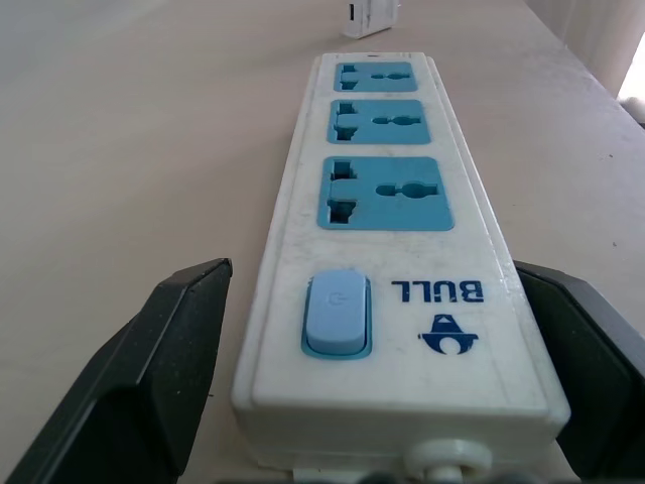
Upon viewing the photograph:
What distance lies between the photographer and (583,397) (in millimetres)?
66

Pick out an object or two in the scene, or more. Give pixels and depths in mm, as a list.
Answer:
- white charger (368,15): 290 mm
- blue switch (336,311): 74 mm

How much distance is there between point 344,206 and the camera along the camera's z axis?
10.4 cm

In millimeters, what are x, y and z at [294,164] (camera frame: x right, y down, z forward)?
(-8, -24, 119)

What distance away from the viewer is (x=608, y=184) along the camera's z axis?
0.162m

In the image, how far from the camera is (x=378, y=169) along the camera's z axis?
0.112 meters

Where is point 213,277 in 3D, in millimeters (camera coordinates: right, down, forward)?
(-25, 8, 92)

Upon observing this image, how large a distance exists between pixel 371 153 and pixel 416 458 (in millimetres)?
82

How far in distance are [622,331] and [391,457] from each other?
4.6 cm

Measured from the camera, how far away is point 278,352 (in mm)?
71

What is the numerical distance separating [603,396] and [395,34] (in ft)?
0.995

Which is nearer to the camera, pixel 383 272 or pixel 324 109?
pixel 383 272

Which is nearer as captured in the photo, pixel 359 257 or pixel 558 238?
pixel 359 257

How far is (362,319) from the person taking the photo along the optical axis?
73 millimetres

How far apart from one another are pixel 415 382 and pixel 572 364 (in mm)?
28

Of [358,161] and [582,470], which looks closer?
[582,470]

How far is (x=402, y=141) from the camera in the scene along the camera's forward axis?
0.124 metres

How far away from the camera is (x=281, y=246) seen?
0.299ft
